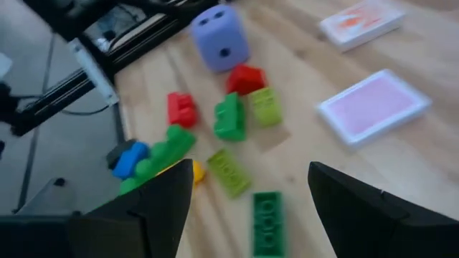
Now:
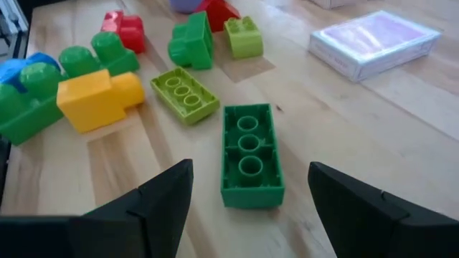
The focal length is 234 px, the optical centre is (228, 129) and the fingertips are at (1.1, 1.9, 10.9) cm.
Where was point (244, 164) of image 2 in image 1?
[265, 238]
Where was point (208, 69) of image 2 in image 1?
[243, 141]
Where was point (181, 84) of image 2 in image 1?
[225, 164]
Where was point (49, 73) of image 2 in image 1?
[150, 167]
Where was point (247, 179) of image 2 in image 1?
[267, 249]
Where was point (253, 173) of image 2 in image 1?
[270, 245]
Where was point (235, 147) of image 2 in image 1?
[260, 223]
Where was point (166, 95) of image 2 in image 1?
[217, 173]
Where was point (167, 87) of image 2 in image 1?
[217, 166]
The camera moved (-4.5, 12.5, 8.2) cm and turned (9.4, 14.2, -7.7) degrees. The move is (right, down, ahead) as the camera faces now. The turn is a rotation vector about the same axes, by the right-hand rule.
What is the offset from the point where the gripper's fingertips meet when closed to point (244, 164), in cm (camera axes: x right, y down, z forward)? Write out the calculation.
Same point in image 1: (265, 238)
Lens distortion: small
With the camera's turn undone = (265, 238) rotated by (-9.4, -14.2, 7.7) degrees = (188, 289)
Parallax in y = 289 - 164 = 125 px
Pixels from centre = 289 - 129 = 160 px
Depth = (focal length · move down - pixels from centre · move ahead) / parallax = (234 · 12.5 - 160 · 8.2) / 125 = (2925 - 1312) / 125 = 1613 / 125 = 12.9 cm
Right of the camera = (x - centre x) · depth / focal length = (244 - 228) · 12.9 / 234 = 0.9 cm
Down from the camera = (y - centre y) · depth / focal length = (164 - 129) · 12.9 / 234 = 1.9 cm
From the fingertips = (right, down, depth) - fingertips = (0.9, 1.9, 12.9) - (1.1, 1.9, 10.9) = (-0.2, 0.0, 2.0) cm
Between the fingers? no
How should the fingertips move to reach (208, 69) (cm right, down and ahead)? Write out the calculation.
Same point in image 1: (243, 141)
Lens distortion: small
With the camera's turn undone = (243, 141) rotated by (-9.4, -14.2, 7.7) degrees = (180, 179)
Parallax in y = 179 - 69 = 110 px
Pixels from centre = 179 - 129 = 50 px
Depth = (focal length · move down - pixels from centre · move ahead) / parallax = (234 · 12.5 - 50 · 8.2) / 110 = (2925 - 410) / 110 = 2515 / 110 = 22.9 cm
Right of the camera = (x - centre x) · depth / focal length = (208 - 228) · 22.9 / 234 = -2.0 cm
Down from the camera = (y - centre y) · depth / focal length = (69 - 129) · 22.9 / 234 = -5.9 cm
From the fingertips = (right, down, depth) - fingertips = (-2.0, -5.9, 22.9) - (1.1, 1.9, 10.9) = (-3.1, -7.8, 12.0) cm
Between the fingers? no
